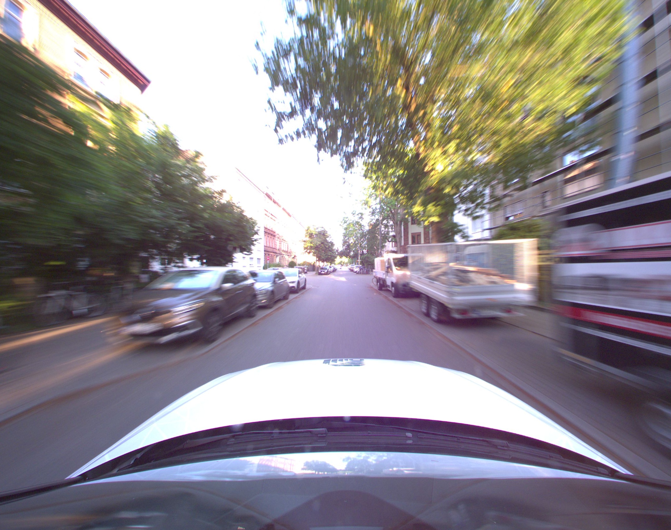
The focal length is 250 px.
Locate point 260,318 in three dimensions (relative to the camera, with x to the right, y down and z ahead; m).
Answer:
(-2.42, 1.66, 7.67)

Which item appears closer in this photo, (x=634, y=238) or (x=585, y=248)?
(x=634, y=238)

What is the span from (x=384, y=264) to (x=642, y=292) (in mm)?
12154

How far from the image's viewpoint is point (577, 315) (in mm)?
2908

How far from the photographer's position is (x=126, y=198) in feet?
25.9

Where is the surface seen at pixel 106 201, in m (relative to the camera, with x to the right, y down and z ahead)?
(-6.78, -1.77, 7.29)

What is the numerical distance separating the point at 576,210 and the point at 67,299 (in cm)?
1116

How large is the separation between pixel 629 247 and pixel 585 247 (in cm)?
42

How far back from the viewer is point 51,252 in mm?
7539

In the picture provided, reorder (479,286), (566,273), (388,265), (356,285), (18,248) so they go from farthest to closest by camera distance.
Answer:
(356,285) > (388,265) > (18,248) > (479,286) > (566,273)

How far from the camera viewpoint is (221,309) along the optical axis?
5647mm

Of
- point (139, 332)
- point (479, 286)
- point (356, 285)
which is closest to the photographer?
point (139, 332)

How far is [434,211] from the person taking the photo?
9.18m

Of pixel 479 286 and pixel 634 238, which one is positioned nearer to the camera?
pixel 634 238

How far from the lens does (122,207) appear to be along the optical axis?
8026mm

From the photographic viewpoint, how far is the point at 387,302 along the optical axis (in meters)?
10.6

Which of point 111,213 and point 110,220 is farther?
point 111,213

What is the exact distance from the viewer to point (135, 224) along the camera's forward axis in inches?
336

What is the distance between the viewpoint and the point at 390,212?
44.2m

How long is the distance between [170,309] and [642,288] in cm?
629

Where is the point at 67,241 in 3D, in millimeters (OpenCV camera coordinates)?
(-8996, -719, 8288)

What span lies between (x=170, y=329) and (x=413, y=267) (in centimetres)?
676

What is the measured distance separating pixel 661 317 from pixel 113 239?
11039 millimetres
